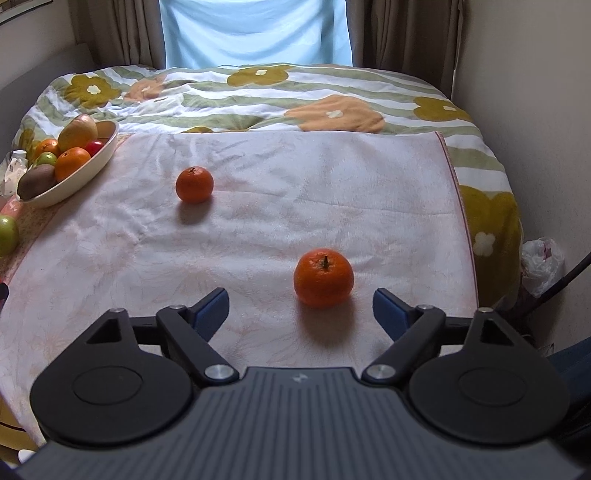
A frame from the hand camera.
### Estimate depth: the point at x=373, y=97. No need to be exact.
85 centimetres

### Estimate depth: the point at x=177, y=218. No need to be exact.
24 centimetres

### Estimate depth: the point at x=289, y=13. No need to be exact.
115 centimetres

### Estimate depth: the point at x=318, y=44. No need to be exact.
128 centimetres

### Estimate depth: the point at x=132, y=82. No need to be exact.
112 centimetres

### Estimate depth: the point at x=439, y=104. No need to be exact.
82 centimetres

